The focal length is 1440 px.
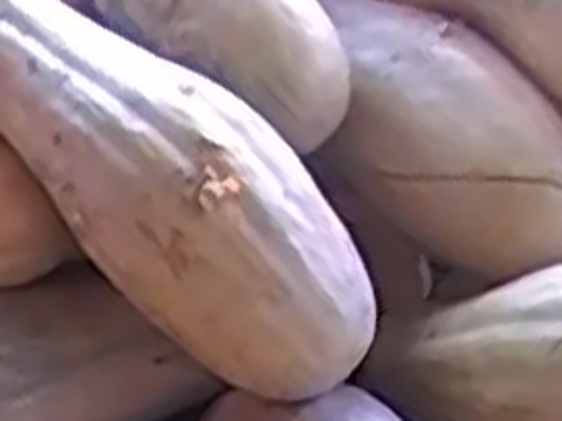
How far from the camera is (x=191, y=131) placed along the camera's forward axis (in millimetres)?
841

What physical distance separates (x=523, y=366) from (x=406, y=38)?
9.48 inches

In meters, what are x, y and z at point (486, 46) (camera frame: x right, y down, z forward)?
(0.130, -0.105, 0.938)

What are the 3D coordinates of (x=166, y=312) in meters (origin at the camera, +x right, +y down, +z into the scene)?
(-0.068, 0.061, 0.856)

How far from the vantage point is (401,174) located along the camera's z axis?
93.0 centimetres

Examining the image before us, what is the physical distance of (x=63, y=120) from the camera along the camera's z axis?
0.848 meters

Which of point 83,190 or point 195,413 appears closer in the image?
point 83,190

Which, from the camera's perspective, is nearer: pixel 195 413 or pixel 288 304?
pixel 288 304

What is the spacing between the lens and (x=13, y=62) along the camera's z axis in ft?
2.842

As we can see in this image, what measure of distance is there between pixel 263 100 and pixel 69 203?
13.4 cm

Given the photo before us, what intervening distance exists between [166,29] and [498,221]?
0.245 metres

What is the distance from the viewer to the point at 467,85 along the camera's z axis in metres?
0.934

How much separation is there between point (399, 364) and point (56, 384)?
0.225 meters

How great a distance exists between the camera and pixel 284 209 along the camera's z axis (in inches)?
33.19

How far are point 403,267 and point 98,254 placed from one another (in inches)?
10.29

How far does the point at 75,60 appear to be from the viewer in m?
0.879

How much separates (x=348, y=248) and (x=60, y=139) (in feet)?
0.595

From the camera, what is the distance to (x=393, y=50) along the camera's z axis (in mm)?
978

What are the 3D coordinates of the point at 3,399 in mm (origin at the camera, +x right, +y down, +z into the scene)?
(-180, 123, 928)

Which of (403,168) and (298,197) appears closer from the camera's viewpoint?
(298,197)

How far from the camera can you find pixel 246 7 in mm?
915
